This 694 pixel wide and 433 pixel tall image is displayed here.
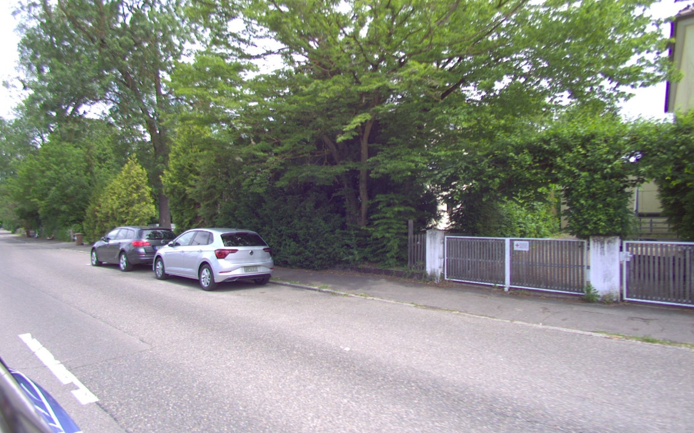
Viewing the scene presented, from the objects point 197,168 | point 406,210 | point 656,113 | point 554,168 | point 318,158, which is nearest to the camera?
point 656,113

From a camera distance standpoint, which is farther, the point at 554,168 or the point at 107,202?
the point at 107,202

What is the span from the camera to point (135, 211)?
2224 cm

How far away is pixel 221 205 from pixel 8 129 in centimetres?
3758

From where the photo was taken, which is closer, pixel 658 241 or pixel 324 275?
pixel 658 241

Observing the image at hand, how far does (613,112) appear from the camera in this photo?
7.30 metres

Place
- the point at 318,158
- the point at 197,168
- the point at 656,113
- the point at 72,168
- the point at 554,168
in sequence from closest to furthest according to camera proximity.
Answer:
1. the point at 656,113
2. the point at 554,168
3. the point at 318,158
4. the point at 197,168
5. the point at 72,168

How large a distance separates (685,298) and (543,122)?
3.82 m

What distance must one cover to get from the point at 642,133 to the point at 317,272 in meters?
8.09

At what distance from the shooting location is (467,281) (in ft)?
29.8

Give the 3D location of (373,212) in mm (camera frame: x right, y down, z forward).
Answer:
(868, -123, 12324)

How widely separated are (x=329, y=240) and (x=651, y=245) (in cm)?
751

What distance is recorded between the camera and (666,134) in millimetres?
6352

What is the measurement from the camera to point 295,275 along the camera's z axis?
10643 mm

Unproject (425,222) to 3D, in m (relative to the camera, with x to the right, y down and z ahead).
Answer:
(2.75, 0.20, 13.12)

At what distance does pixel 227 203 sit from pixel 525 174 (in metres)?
11.2

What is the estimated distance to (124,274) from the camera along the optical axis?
1118cm

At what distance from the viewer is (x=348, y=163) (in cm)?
1119

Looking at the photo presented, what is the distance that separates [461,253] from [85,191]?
3772 centimetres

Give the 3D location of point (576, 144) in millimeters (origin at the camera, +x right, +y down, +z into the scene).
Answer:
(4433, -1356, 7270)

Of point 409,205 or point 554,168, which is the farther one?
point 409,205

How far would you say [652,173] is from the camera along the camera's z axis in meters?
6.39

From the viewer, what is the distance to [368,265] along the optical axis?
427 inches
